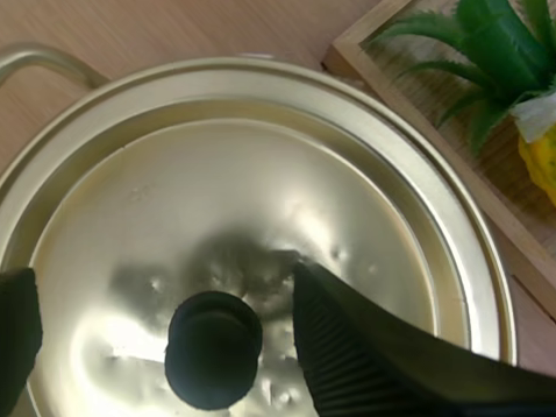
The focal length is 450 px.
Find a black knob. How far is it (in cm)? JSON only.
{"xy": [213, 348], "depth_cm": 11.2}
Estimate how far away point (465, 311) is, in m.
0.133
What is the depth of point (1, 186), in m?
0.143
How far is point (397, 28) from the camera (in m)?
0.175
